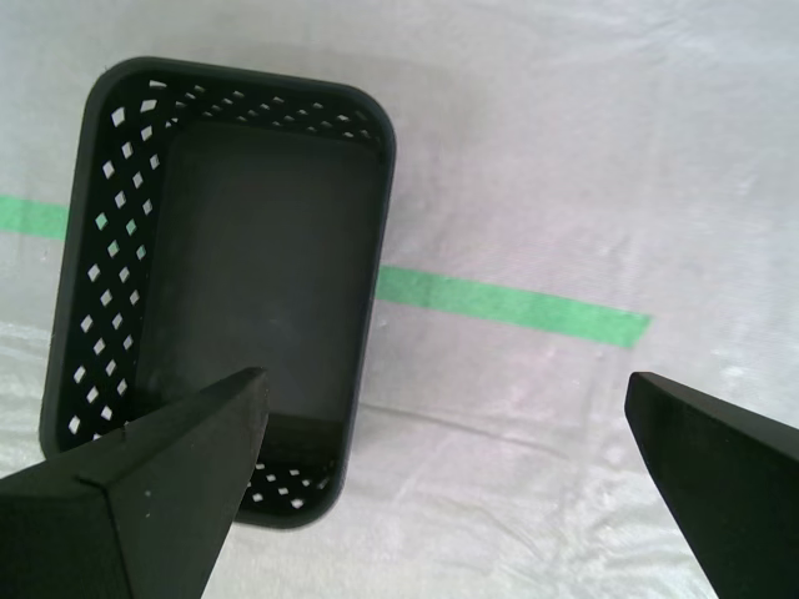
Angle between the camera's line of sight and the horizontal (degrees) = 87 degrees
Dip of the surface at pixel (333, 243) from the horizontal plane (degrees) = 1 degree
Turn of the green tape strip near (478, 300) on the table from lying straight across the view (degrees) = 11 degrees
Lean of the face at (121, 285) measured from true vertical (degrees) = 3 degrees
